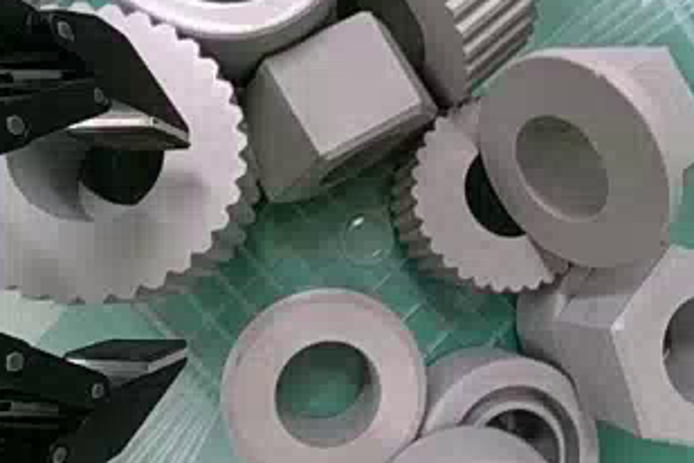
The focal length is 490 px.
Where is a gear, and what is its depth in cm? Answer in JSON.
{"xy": [475, 252], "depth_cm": 24.9}
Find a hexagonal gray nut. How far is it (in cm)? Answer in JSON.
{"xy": [340, 102], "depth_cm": 20.2}
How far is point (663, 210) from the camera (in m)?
0.18
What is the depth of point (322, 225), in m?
0.29
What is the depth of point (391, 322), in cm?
23.8
